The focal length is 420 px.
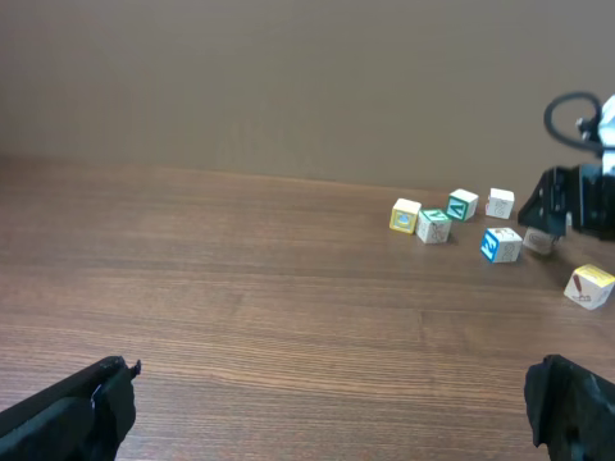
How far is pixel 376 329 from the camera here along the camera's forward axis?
0.36 m

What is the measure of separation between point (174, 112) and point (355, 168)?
274 mm

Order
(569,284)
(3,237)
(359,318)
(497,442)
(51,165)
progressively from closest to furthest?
(497,442) → (359,318) → (569,284) → (3,237) → (51,165)

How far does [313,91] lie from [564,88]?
341 mm

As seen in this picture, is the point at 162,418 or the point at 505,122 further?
the point at 505,122

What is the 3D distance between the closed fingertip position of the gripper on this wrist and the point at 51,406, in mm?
54

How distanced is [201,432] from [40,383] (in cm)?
12.3

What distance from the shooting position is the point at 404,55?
53.9cm

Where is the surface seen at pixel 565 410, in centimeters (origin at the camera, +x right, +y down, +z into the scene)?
(5.3, 3.7, 8.1)

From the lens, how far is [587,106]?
21.38 inches

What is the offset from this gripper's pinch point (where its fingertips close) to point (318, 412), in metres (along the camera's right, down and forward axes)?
(0.002, 0.092, 0.191)

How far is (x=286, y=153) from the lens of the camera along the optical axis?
623mm

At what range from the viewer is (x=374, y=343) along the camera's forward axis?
0.34 metres

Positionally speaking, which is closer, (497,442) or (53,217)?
(497,442)

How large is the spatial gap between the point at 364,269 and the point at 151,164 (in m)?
0.40

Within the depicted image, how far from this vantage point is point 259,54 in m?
0.56

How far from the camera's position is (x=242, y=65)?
1.867ft

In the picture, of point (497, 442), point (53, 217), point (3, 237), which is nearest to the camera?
point (497, 442)

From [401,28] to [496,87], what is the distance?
151 mm

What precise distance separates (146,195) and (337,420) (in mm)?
411

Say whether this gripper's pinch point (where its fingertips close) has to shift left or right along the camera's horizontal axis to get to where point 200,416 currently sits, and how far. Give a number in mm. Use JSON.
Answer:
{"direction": "left", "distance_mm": 76}

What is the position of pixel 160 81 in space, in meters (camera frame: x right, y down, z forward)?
(-0.203, -0.208, 0.592)

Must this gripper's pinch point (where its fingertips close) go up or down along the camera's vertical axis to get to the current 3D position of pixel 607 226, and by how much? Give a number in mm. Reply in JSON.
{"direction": "up", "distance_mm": 38}

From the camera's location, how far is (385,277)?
42.7 cm

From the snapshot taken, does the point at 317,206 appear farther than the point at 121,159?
No

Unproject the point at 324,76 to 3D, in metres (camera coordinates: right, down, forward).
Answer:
(0.024, -0.209, 0.563)

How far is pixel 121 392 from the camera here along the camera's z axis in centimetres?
9.4
